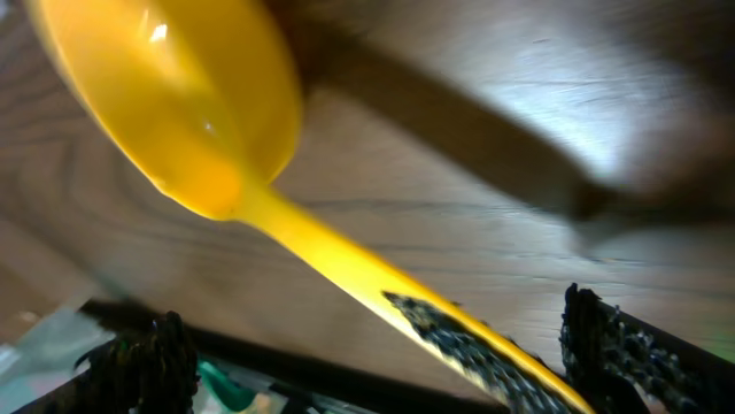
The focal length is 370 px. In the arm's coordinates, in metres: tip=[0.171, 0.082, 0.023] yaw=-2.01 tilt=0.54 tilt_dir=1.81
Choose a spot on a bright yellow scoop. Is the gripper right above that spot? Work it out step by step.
Bright yellow scoop: pixel (175, 64)
Where the gripper would land: (417, 232)
Gap right in the image ≈ -0.060 m
Gap up in the image ≈ 0.054 m
Image right, in the arm's axes = (cos(yaw), sin(yaw)) = (cos(-2.01), sin(-2.01)) = (-0.425, -0.905)
Image up, in the arm's axes = (-sin(yaw), cos(yaw)) = (0.905, -0.425)
Move = gap right · image right + gap up · image up = -0.060 · (-0.425, -0.905) + 0.054 · (0.905, -0.425) = (0.074, 0.031) m
New position = tip + move = (0.171, 0.082) + (0.074, 0.031) = (0.245, 0.113) m
Distance to move = √(0.074² + 0.031²) = 0.080 m
Lined up (within 0.02 m)? 0.080 ≥ 0.02, so no
